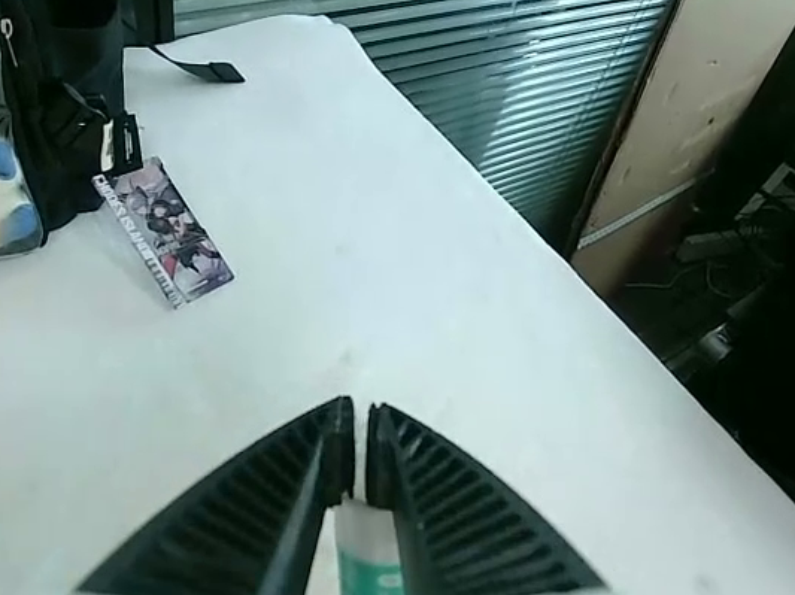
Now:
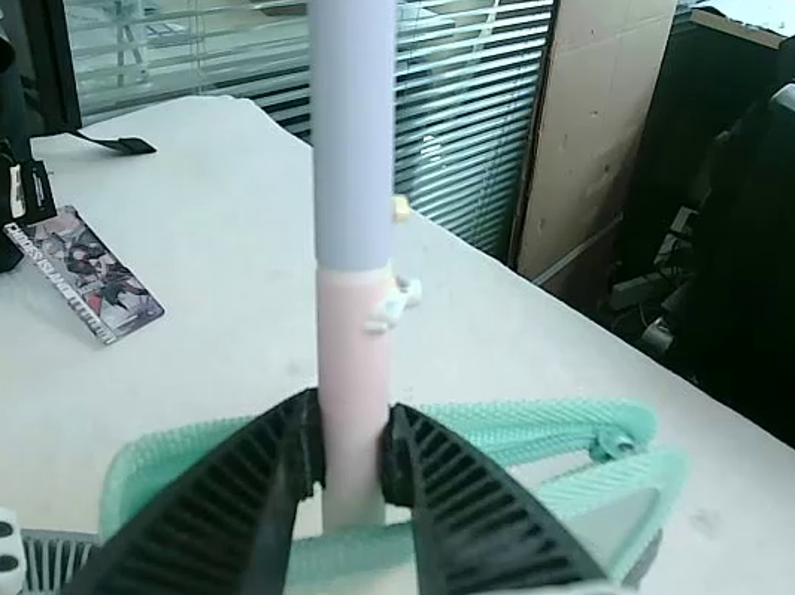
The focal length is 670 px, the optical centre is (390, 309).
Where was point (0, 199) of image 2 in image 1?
[91, 149]
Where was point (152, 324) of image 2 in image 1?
[222, 289]
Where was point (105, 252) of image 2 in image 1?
[184, 210]
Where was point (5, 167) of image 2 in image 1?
[98, 123]
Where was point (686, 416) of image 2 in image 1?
[717, 475]
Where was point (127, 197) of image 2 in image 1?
[211, 135]
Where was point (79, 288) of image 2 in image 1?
[157, 248]
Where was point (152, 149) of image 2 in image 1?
[241, 79]
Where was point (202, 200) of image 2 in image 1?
[283, 148]
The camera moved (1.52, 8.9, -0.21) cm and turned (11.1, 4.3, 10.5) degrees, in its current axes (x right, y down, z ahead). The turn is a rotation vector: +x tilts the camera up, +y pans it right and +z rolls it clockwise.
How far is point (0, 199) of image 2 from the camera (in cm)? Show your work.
Match in image 1: (91, 149)
Lens distortion: small
With the camera's turn undone = (91, 149) rotated by (-11.1, -4.3, -10.5) degrees = (22, 340)
Shift in y = 340 - 199 = 141 px
Pixels from centre = 340 - 309 = 31 px
Depth = (focal length × move down - pixels from centre × move ahead) / shift = (670 × 8.9 - 31 × (-0.21)) / 141 = (5963 - (-6.51)) / 141 = 5969.51 / 141 = 42.3 cm
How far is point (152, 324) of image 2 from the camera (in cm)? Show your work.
Match in image 1: (222, 289)
Lens distortion: small
With the camera's turn undone = (222, 289) rotated by (-11.1, -4.3, -10.5) degrees = (175, 457)
Shift in y = 457 - 324 = 133 px
Pixels from centre = 457 - 309 = 148 px
Depth = (focal length × move down - pixels from centre × move ahead) / shift = (670 × 8.9 - 148 × (-0.21)) / 133 = (5963 - (-31.08)) / 133 = 5994.08 / 133 = 45.1 cm
